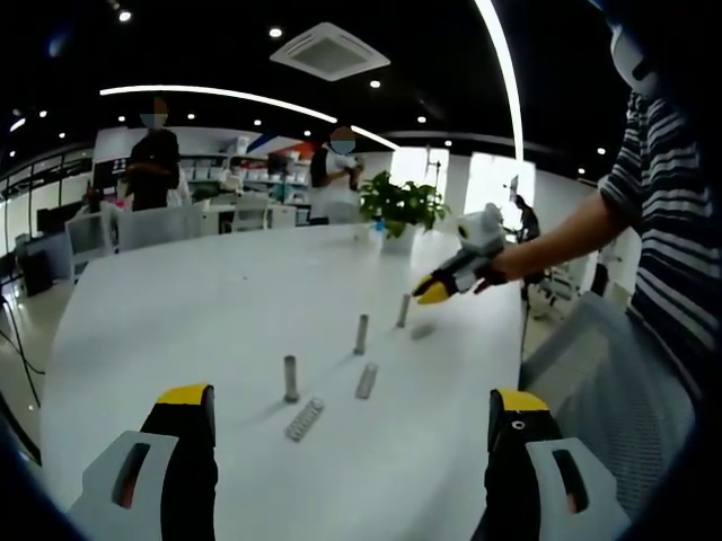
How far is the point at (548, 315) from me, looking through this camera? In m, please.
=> 2.457 m
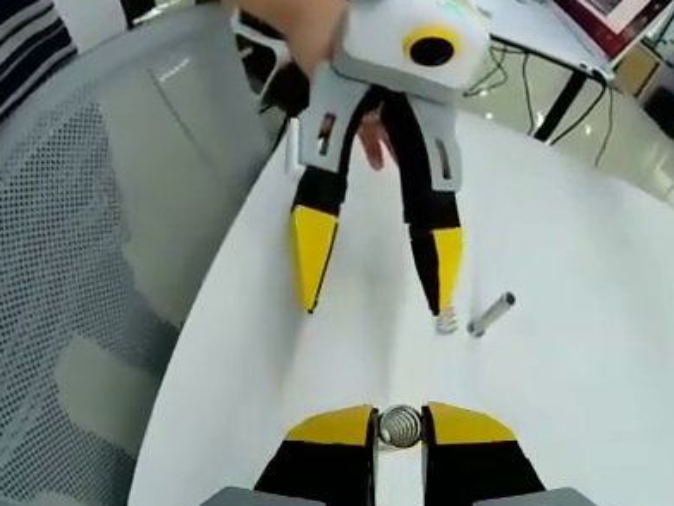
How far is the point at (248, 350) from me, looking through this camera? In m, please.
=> 0.254 m
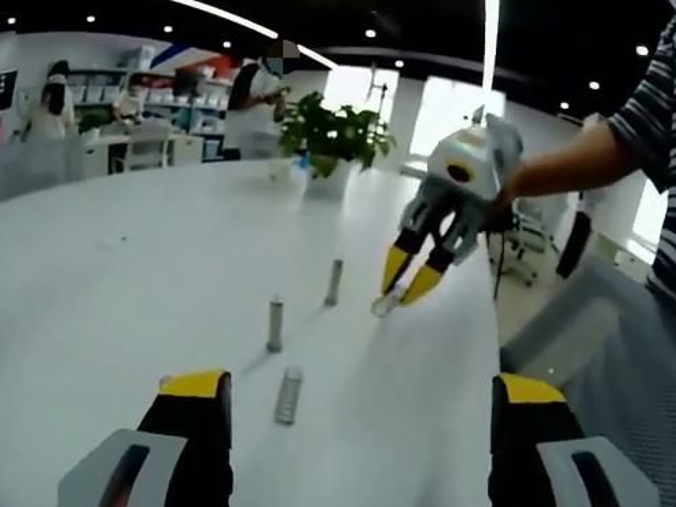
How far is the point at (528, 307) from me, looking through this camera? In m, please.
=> 2.174 m
